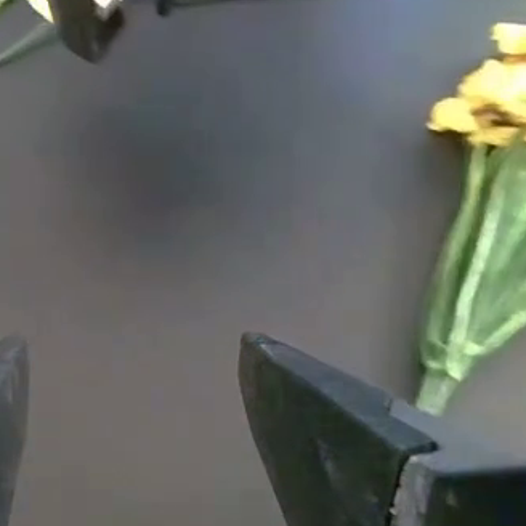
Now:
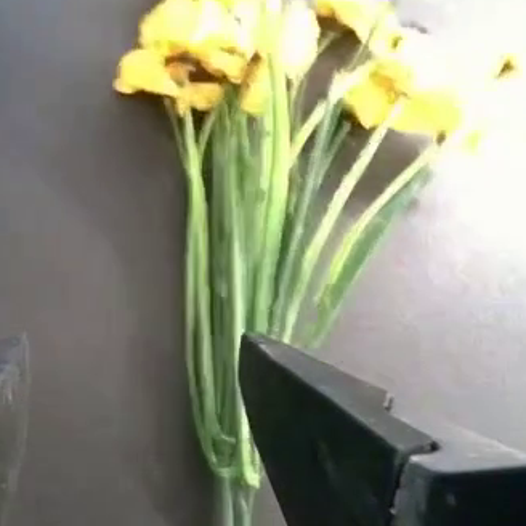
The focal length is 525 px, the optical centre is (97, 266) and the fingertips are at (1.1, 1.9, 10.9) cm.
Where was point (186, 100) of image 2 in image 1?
[482, 136]
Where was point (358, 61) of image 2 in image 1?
out of view
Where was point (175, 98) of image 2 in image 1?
[472, 134]
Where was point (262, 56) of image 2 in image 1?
out of view
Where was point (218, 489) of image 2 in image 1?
[425, 375]
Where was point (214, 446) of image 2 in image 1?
[429, 348]
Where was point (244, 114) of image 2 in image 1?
out of view
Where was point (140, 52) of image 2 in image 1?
[452, 100]
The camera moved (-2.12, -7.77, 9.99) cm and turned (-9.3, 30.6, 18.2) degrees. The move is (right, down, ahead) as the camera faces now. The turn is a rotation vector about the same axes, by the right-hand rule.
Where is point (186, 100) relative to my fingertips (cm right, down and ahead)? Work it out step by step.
In image 1: (482, 136)
Lens distortion: small
Corrected for the turn = (482, 136) rotated by (9.3, -30.6, -18.2) degrees = (102, 13)
Disparity in y = 13 - 100 = -87 px
Pixels from centre = 13 - 266 = -253 px
Depth = (focal length * move down - pixels from centre * move ahead) / disparity = (525 * (-7.77) - (-253) * 9.99) / (-87) = (-4079.25 - (-2527.47)) / (-87) = -1551.78 / (-87) = 17.8 cm
Right of the camera = (x - centre x) * depth / focal length = (186 - 97) * 17.8 / 525 = 3.0 cm
Down from the camera = (y - centre y) * depth / focal length = (100 - 266) * 17.8 / 525 = -5.6 cm
From the fingertips = (right, down, depth) - fingertips = (3.0, -5.6, 17.8) - (1.1, 1.9, 10.9) = (1.9, -7.5, 6.9) cm
Between the fingers? no
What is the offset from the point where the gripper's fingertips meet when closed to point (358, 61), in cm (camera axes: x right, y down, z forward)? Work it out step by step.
In image 1: out of view, so can't triangulate
Depth by eye: about 19.0 cm
Right of the camera: about 9.6 cm
Down from the camera: about -7.5 cm
From the fingertips = (right, down, depth) - fingertips = (9.6, -7.5, 19.0) - (1.1, 1.9, 10.9) = (8.5, -9.4, 8.1) cm
Between the fingers? no
